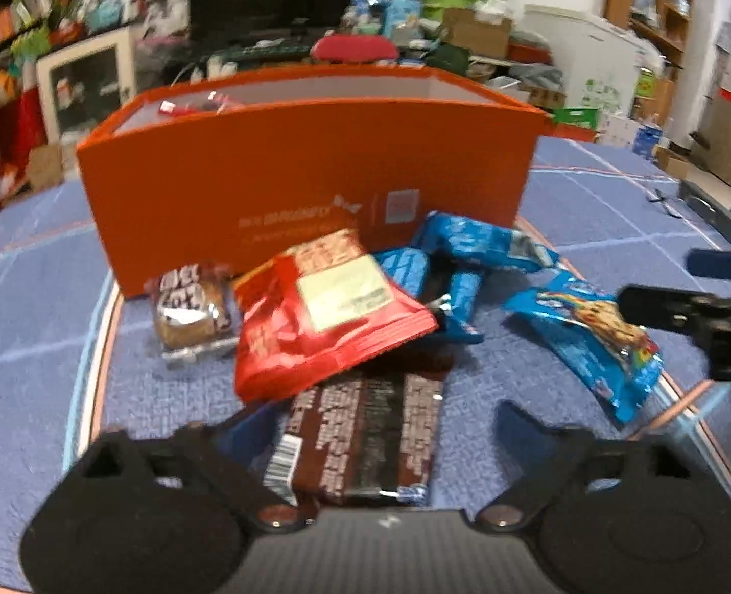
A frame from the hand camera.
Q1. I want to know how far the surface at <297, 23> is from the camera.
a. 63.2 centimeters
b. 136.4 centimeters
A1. b

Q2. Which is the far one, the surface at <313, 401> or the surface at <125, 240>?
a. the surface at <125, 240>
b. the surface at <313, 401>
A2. a

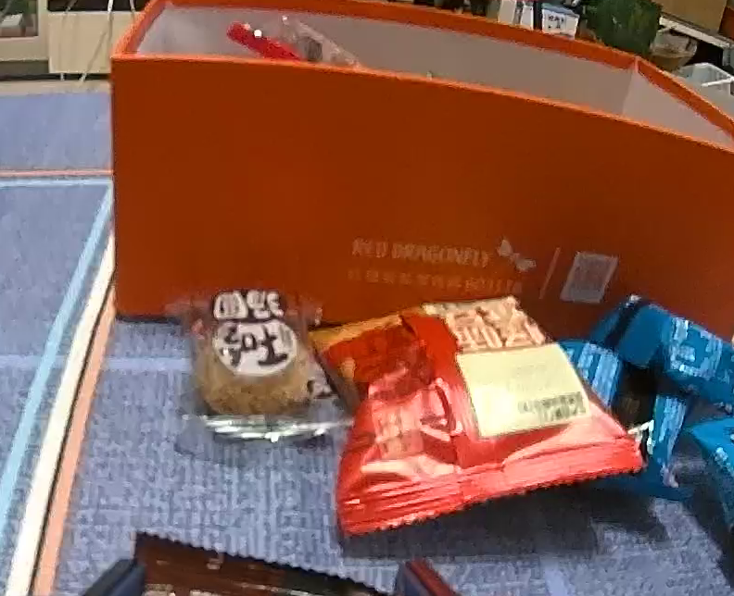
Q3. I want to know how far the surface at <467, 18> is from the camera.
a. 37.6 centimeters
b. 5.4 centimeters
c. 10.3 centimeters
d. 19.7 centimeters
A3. a

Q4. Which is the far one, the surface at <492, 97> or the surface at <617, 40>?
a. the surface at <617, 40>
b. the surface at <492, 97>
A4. a

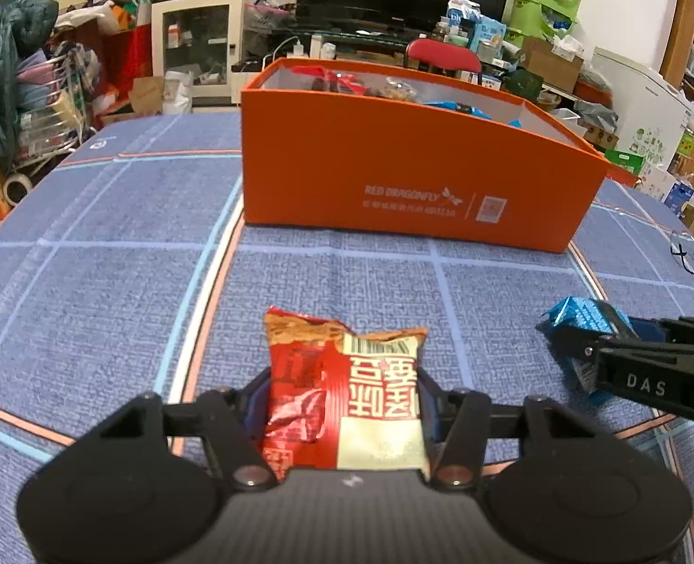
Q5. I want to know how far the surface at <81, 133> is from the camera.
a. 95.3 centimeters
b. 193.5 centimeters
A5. a

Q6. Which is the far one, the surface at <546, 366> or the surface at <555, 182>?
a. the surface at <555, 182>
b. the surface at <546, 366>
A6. a

